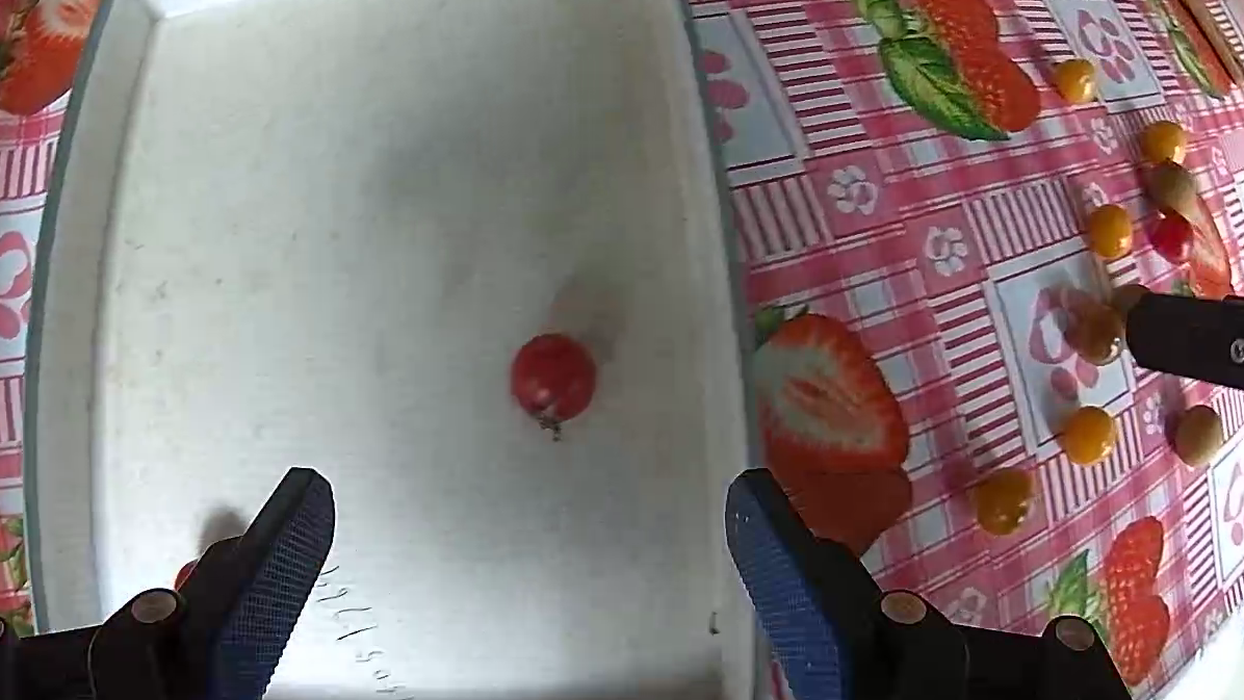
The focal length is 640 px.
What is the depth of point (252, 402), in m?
0.18
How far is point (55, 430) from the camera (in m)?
0.16
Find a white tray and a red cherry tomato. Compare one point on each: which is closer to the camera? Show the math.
White tray: pixel (374, 143), depth ≈ 20.1 cm
Red cherry tomato: pixel (553, 373), depth ≈ 16.5 cm
Compare the depths: 16.5 < 20.1
Closer to the camera: red cherry tomato
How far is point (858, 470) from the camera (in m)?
0.18
